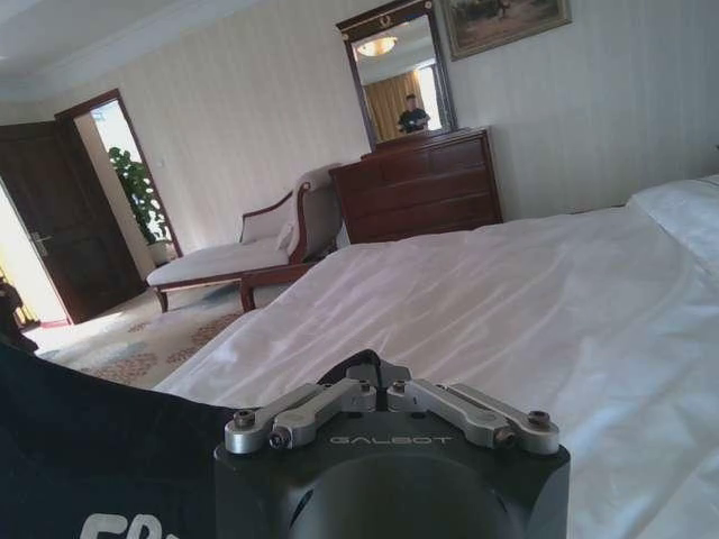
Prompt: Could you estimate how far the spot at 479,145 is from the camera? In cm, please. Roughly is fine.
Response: It's roughly 286 cm from the lens.

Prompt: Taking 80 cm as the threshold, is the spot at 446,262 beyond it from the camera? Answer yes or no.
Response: yes

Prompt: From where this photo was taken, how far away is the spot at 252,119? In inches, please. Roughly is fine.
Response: Maybe 148 in.

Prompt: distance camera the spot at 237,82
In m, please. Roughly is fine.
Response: Somewhere near 3.70 m.

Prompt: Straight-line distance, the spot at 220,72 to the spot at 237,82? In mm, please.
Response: Roughly 175 mm in a straight line.

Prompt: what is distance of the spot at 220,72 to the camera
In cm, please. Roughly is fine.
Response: Approximately 371 cm.

